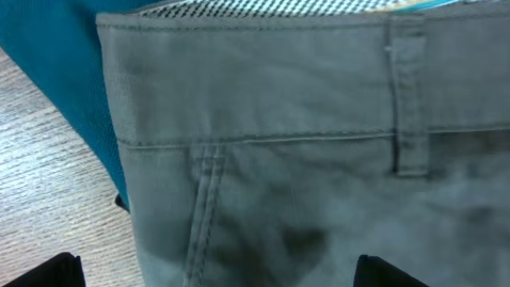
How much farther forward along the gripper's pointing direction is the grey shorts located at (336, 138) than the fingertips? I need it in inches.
Roughly 1.1 in ahead of the tips.
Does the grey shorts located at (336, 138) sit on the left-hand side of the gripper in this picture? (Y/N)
N
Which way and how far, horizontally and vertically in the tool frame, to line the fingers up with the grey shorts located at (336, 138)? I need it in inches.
Move the gripper 1.5 in to the right and 1.1 in up.
